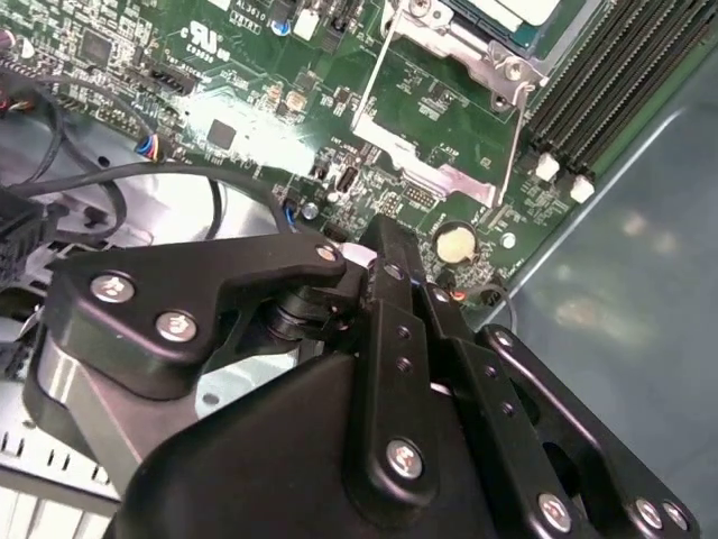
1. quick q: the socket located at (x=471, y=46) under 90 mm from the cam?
No
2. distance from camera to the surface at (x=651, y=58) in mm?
183 mm
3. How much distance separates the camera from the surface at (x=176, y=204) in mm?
234 mm
